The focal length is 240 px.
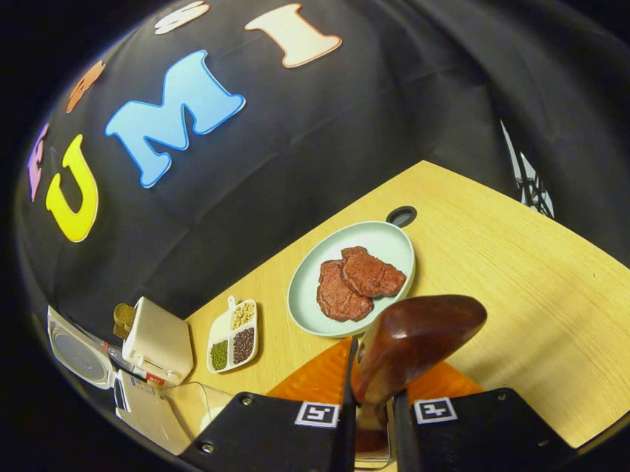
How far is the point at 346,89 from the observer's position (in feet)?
1.522

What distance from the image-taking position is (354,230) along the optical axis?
14.28 inches

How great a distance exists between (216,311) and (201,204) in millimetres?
295

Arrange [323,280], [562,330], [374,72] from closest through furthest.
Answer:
[562,330]
[323,280]
[374,72]

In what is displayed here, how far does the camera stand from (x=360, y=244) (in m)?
0.347

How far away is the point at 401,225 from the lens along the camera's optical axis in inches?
13.46

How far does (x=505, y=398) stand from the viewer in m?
0.046

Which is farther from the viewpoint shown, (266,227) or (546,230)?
(266,227)

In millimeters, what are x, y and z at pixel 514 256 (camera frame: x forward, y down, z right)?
(190, 25, 211)

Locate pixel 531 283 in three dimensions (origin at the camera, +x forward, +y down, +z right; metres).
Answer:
(0.156, 0.054, 0.205)

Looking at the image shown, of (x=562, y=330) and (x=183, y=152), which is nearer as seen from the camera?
(x=562, y=330)

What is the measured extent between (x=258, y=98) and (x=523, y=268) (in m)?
0.611

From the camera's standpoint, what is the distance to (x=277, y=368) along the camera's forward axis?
0.923 ft

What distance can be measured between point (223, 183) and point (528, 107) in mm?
736

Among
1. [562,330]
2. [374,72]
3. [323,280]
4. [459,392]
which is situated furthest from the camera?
[374,72]

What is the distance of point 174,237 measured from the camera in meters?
0.578

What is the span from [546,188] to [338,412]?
689mm

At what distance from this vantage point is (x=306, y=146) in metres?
0.528

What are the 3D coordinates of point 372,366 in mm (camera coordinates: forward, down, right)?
(63, 47, 16)

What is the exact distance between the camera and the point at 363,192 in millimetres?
590

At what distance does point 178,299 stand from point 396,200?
70.0 centimetres

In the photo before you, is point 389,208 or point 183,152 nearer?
point 389,208

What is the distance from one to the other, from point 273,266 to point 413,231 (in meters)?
0.294
